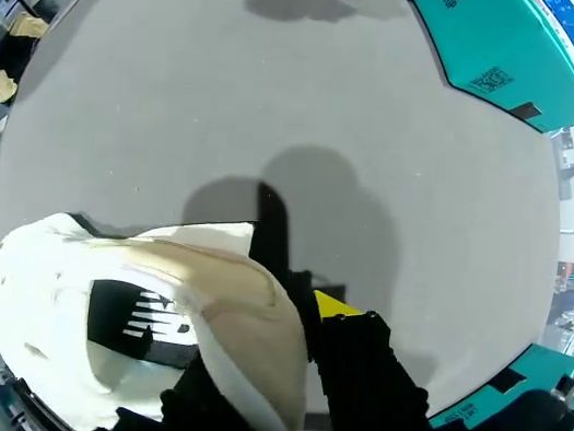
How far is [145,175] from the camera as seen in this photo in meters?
0.147

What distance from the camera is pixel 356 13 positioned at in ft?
0.543

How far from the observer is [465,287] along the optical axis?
6.62 inches

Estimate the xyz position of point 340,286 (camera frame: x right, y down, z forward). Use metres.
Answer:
(0.038, 0.051, 0.158)

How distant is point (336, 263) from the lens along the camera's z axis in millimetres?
158

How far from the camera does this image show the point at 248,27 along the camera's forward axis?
0.155 meters

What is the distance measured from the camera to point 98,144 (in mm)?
142

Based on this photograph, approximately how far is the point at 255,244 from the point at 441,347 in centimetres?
20.7

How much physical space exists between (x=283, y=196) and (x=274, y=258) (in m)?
0.042

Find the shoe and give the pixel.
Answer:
(159, 307)

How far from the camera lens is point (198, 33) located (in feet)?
0.496

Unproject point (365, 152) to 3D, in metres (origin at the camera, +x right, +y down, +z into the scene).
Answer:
(0.058, -0.047, 0.161)

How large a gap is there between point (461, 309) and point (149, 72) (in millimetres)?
365

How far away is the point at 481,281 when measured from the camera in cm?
17.0

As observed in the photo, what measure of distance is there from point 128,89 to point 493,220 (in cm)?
37.7

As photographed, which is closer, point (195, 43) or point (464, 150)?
point (195, 43)
